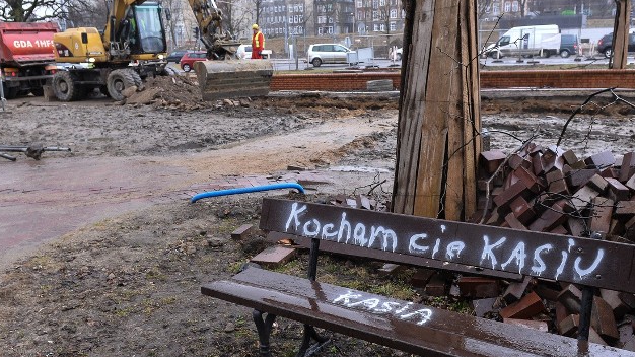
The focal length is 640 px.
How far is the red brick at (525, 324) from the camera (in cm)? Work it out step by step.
Opposite edges: (503, 319), (548, 328)
Physical size ≈ 26.0 cm
Size in the image = √((548 - 503)² + (328 - 319)²) = 46 px
Depth = focal length · physical size / size in the image = 640 · 26.0 / 46 = 361.7 cm
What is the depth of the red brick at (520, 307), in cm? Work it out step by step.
Opposite edges: (503, 319), (539, 296)
Physical size ≈ 25.6 cm
Size in the image = √((539 - 503)² + (319 - 296)²) = 43 px
Depth = focal length · physical size / size in the image = 640 · 25.6 / 43 = 381.0 cm
